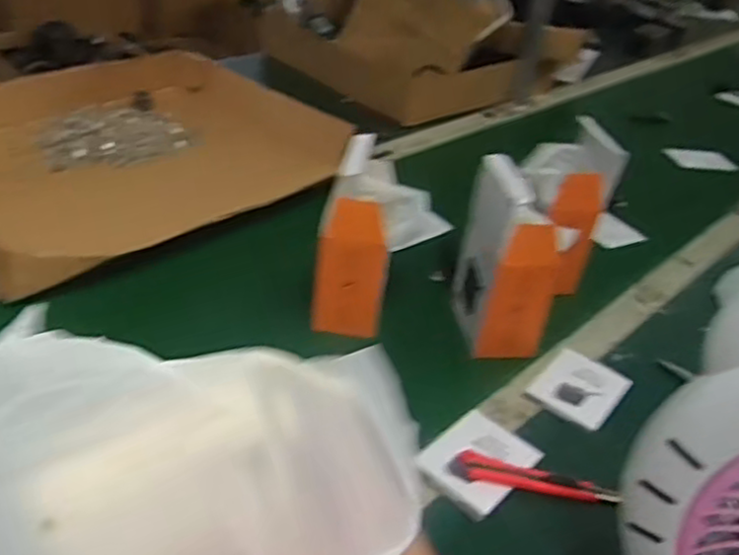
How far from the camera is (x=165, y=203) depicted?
1.076 m

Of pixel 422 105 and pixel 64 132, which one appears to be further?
pixel 422 105

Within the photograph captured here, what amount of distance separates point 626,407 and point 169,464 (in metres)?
0.543

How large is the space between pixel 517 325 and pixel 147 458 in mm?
508

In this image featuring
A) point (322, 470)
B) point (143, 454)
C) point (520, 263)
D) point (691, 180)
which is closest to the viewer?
point (143, 454)

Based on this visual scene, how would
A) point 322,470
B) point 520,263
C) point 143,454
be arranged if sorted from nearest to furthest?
point 143,454 → point 322,470 → point 520,263

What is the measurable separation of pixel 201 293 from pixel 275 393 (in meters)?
0.619

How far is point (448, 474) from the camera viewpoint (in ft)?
1.837

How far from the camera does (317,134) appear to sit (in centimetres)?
103.4

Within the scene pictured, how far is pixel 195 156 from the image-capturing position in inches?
42.37

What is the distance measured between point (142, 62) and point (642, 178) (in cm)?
103.1

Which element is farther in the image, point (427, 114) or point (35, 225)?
point (427, 114)

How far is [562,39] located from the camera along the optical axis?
142.1 cm

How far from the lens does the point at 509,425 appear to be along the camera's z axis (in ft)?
2.062

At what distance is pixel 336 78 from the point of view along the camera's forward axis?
4.238 feet

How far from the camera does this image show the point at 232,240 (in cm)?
84.5

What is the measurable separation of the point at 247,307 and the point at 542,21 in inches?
31.94

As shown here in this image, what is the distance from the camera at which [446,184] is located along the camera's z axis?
1.405 m

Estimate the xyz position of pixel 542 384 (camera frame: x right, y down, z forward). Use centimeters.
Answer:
(16.4, 10.3, 67.5)

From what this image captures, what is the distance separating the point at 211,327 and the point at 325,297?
234 millimetres

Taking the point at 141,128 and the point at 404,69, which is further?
the point at 404,69

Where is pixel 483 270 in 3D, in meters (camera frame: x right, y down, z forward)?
(0.110, -0.006, 0.693)

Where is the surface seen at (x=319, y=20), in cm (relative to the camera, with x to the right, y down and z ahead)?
(-9.5, -47.3, 134.9)
